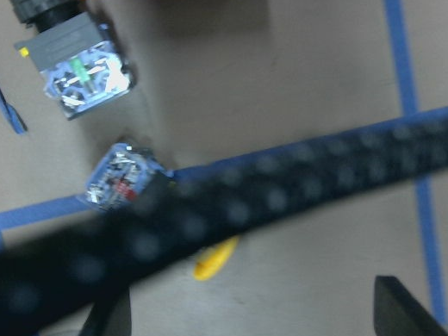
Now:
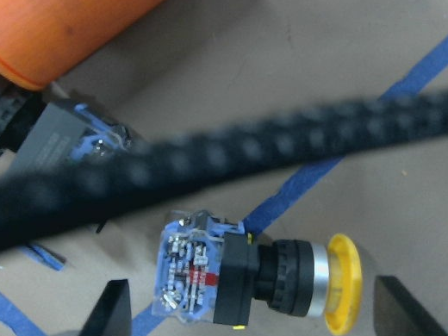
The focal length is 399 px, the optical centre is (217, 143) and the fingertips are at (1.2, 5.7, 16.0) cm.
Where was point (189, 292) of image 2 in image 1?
[110, 195]
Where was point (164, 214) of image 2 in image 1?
[119, 135]
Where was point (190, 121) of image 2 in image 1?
[174, 81]
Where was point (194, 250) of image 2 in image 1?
[130, 169]
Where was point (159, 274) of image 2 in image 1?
[95, 174]
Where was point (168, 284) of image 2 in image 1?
[99, 183]
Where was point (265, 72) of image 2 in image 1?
[245, 77]
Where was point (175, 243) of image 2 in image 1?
[119, 157]
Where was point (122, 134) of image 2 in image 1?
[122, 63]
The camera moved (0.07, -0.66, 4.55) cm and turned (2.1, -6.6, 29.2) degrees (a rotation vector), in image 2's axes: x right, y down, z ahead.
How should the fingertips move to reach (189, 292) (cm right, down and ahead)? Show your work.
In image 1: (110, 195)
Lens distortion: small
Corrected for the turn = (110, 195) rotated by (-2.1, 6.6, -29.2) degrees = (197, 242)
Disparity in y = 242 − 292 = -50 px
Pixels from centre = 242 − 143 = 99 px
Depth = (focal length × move down − pixels from centre × move ahead) ÷ disparity = (399 × (-0.66) − 99 × 4.55) ÷ (-50) = (-263.34 − 450.45) ÷ (-50) = -713.79 ÷ (-50) = 14.3 cm
Right of the camera = (x − centre x) × depth ÷ focal length = (189 − 217) × 14.3 ÷ 399 = -1.0 cm
Down from the camera = (y − centre y) × depth ÷ focal length = (292 − 143) × 14.3 ÷ 399 = 5.3 cm
From the fingertips = (right, down, depth) − fingertips = (-1.0, 5.3, 14.3) − (1.2, 5.7, 16.0) = (-2.2, -0.4, -1.7) cm
If I closed now, would that point be between the fingertips? maybe
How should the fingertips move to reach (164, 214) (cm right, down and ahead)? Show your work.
In image 1: (119, 135)
Lens distortion: small
Corrected for the turn = (119, 135) rotated by (-2.1, 6.6, -29.2) degrees = (176, 186)
Disparity in y = 186 − 214 = -28 px
Pixels from centre = 186 − 143 = 43 px
Depth = (focal length × move down − pixels from centre × move ahead) ÷ disparity = (399 × (-0.66) − 43 × 4.55) ÷ (-28) = (-263.34 − 195.65) ÷ (-28) = -458.99 ÷ (-28) = 16.4 cm
Right of the camera = (x − centre x) × depth ÷ focal length = (164 − 217) × 16.4 ÷ 399 = -2.2 cm
Down from the camera = (y − centre y) × depth ÷ focal length = (214 − 143) × 16.4 ÷ 399 = 2.9 cm
From the fingertips = (right, down, depth) − fingertips = (-2.2, 2.9, 16.4) − (1.2, 5.7, 16.0) = (-3.4, -2.8, 0.4) cm
If I closed now, would that point be between the fingertips? no
